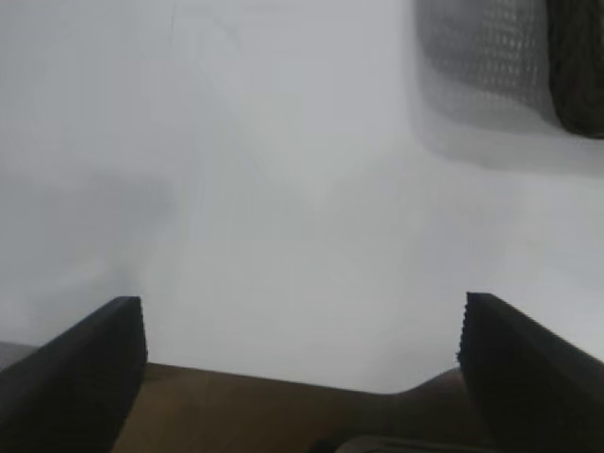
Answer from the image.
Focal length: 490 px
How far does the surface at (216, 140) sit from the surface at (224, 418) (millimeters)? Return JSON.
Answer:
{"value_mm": 178}
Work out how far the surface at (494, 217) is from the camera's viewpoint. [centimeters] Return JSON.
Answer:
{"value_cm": 32.9}
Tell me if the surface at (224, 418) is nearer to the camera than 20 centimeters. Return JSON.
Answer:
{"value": false}
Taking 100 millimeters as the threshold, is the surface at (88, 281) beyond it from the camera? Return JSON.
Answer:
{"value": true}
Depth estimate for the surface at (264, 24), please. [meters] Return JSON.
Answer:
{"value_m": 0.356}
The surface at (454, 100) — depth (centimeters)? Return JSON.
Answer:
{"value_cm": 34.9}
